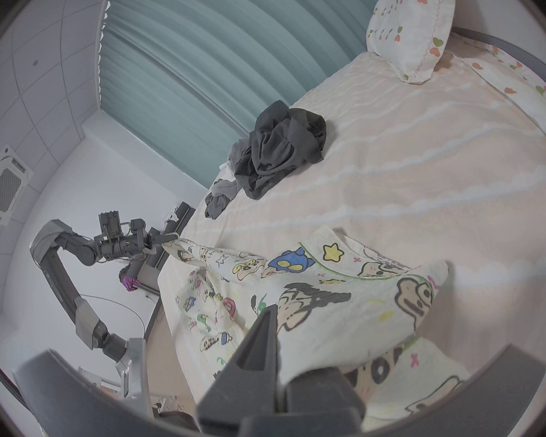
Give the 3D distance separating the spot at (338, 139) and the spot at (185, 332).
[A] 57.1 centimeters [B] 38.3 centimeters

A

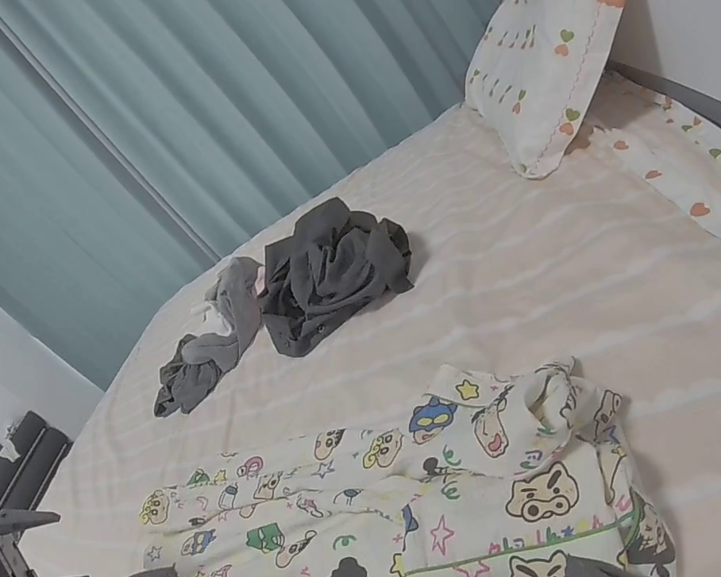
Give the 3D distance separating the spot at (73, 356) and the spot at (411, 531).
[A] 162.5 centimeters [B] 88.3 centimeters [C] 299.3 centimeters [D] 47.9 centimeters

C

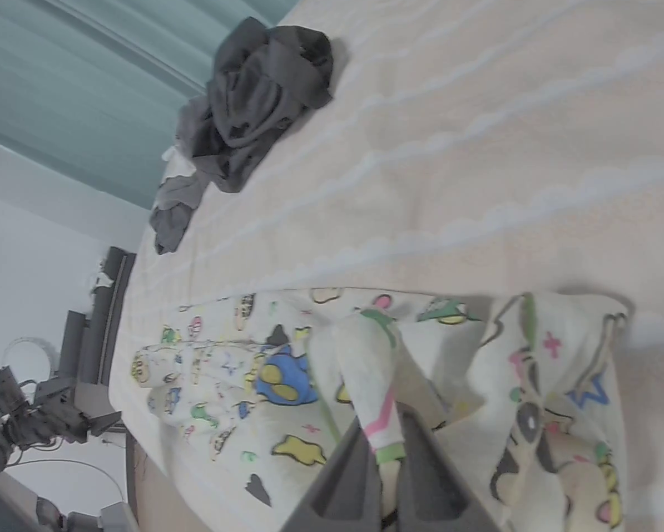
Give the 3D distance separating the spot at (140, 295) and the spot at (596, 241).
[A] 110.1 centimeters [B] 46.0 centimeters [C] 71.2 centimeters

A

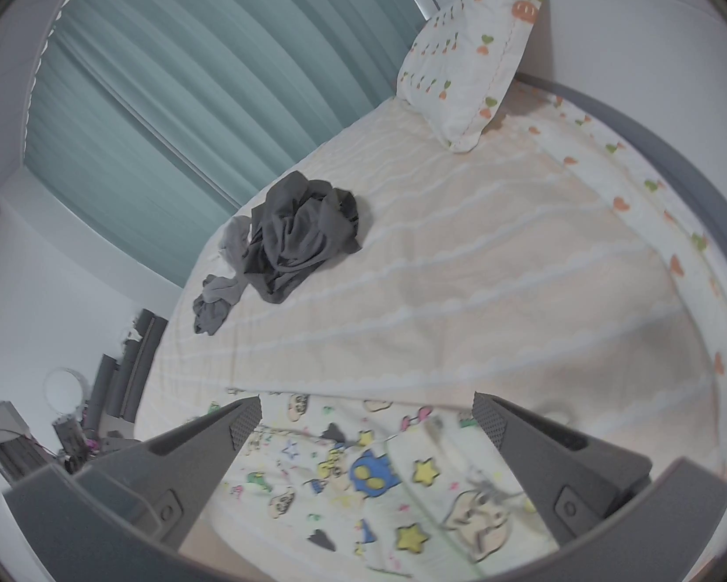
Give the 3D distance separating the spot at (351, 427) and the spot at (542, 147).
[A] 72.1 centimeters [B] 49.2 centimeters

B

